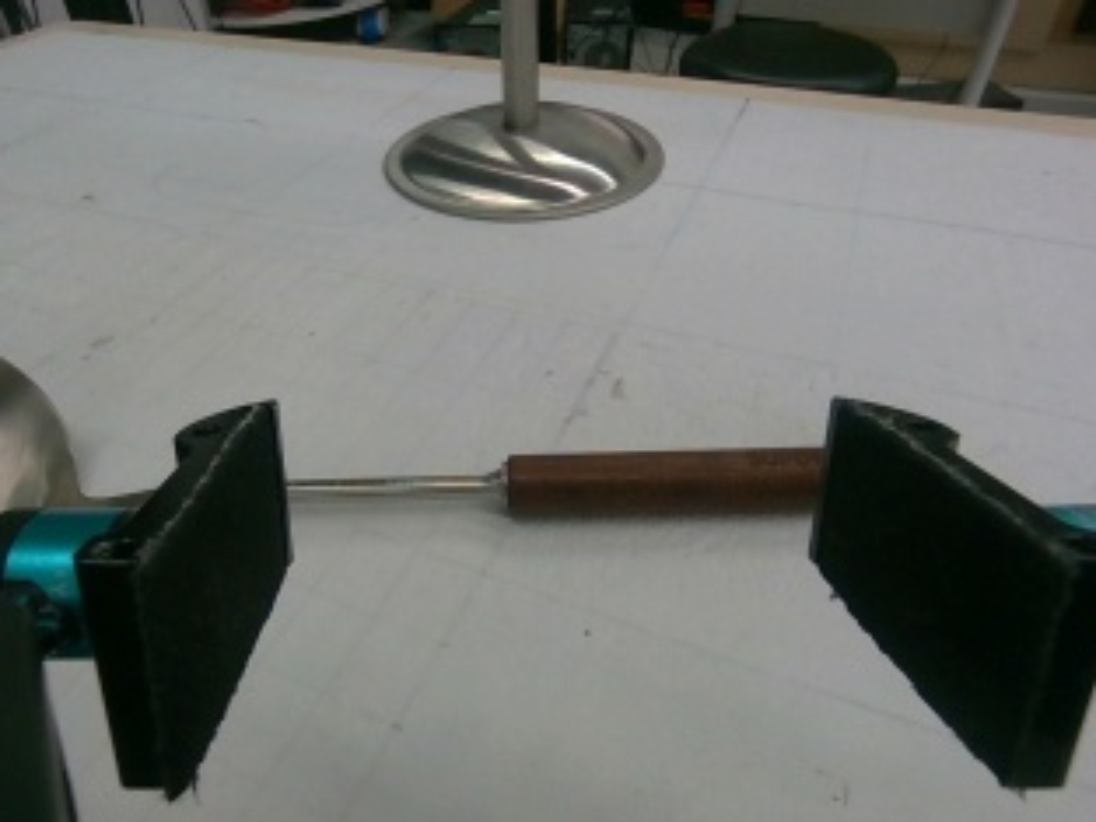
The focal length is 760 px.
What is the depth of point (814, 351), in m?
0.271
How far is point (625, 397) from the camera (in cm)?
25.8
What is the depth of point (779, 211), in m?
0.350
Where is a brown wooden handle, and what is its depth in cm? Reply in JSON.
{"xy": [726, 480], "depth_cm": 21.0}
